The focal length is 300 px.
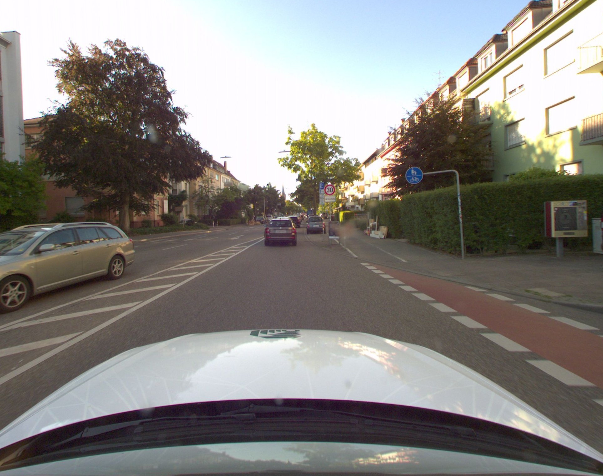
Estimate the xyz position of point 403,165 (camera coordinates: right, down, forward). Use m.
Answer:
(6.96, -4.99, 21.66)

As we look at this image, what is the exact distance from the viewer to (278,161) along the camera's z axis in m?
33.7

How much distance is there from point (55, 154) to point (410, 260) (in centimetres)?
2413

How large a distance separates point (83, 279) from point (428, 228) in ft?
40.3

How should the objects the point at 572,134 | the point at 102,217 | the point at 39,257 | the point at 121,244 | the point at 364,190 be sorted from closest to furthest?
the point at 39,257 → the point at 121,244 → the point at 572,134 → the point at 102,217 → the point at 364,190

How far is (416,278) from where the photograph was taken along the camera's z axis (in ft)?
25.5

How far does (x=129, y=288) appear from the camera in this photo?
6.38 m

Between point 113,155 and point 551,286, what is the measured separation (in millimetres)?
25982

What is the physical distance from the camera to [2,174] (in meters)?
16.0

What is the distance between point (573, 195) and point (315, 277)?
901cm

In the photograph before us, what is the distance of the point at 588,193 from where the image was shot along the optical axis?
10580mm

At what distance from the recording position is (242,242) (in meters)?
18.1

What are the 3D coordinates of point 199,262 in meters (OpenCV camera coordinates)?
(-3.52, 0.83, 10.10)

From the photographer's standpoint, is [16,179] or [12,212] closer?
[16,179]

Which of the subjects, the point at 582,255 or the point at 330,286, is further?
the point at 582,255

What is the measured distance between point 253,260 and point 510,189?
28.8ft

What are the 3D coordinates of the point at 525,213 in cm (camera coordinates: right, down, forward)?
(729, -86, 1079)

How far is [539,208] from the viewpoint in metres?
10.7

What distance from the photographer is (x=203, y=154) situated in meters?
30.0

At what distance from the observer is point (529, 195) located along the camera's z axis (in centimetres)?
1054

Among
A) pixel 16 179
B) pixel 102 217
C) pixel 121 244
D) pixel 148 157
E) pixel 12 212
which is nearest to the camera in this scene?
pixel 121 244

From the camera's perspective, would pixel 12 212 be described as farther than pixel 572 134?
Yes

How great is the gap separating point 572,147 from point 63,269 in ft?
66.0
